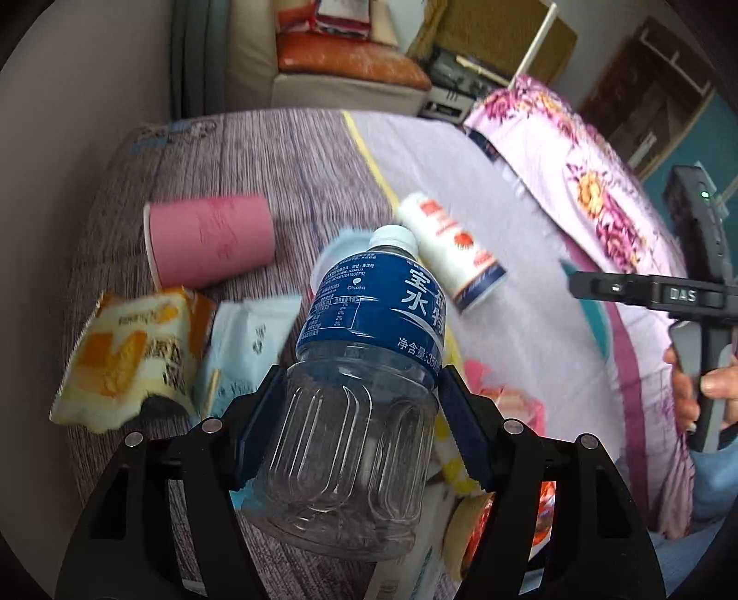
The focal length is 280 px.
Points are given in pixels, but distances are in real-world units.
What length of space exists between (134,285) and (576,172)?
2.733 feet

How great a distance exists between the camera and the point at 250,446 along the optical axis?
72 mm

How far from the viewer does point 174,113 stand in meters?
0.681

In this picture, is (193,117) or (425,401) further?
(193,117)

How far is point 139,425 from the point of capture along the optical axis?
135 mm

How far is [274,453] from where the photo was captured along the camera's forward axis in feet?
0.280

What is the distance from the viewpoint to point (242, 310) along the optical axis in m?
0.163

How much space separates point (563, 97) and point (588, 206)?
66.0 cm

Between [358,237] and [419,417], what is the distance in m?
0.156

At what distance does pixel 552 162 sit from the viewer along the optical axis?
0.530 metres

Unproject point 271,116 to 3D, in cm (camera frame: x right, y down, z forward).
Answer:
(-12.0, -24.6, 30.8)

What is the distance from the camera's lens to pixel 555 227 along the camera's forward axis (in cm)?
58.5

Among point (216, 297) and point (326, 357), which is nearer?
point (326, 357)

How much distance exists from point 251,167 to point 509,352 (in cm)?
32.1

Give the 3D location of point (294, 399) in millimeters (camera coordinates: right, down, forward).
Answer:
(-24, 36, 96)

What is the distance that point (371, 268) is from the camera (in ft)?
0.379

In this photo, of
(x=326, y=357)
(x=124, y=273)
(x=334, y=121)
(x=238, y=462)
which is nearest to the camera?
(x=238, y=462)

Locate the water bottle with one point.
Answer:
(364,369)
